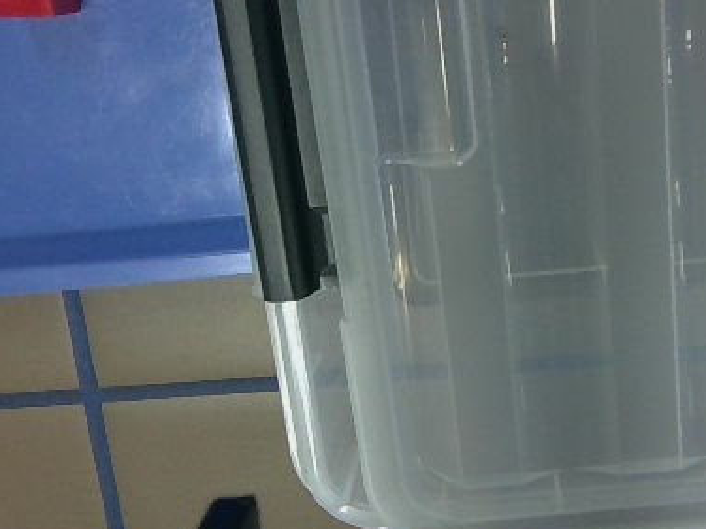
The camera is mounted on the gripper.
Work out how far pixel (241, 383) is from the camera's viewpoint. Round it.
0.53 m

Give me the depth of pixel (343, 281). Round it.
0.32 m

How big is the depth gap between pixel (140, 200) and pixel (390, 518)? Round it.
0.15 m

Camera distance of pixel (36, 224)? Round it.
0.51 m

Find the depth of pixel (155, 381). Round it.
0.54 m

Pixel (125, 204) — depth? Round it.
0.50 m

